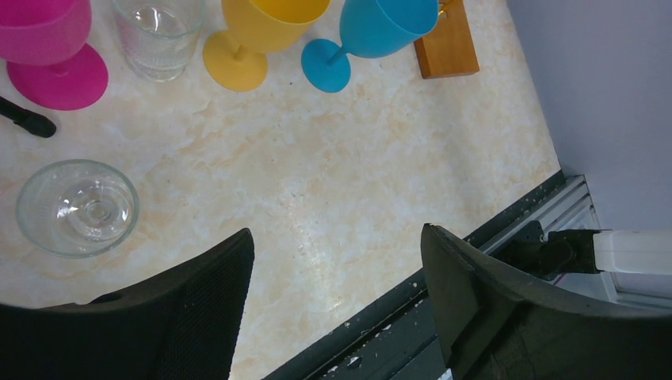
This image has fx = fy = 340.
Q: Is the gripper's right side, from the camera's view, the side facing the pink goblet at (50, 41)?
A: no
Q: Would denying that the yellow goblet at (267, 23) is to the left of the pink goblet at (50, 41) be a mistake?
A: no
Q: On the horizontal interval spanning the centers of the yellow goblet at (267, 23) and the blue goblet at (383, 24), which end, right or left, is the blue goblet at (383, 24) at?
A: right
